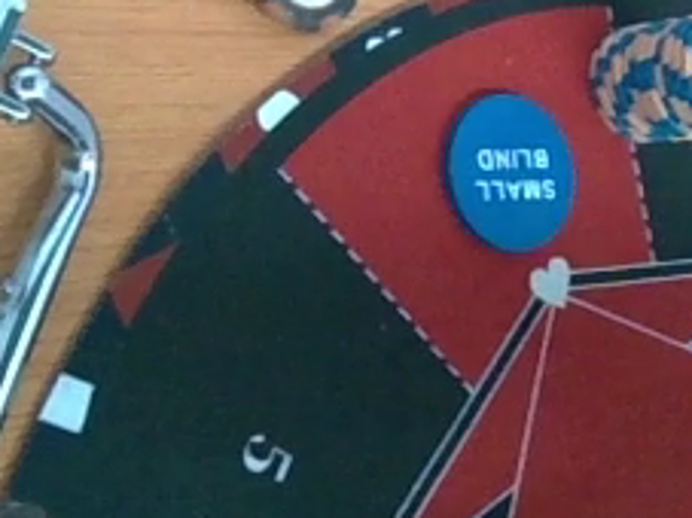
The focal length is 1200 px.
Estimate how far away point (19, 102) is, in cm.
26.0
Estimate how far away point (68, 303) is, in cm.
28.6
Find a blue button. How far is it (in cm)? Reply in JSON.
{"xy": [507, 159], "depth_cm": 36.7}
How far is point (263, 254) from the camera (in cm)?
31.7
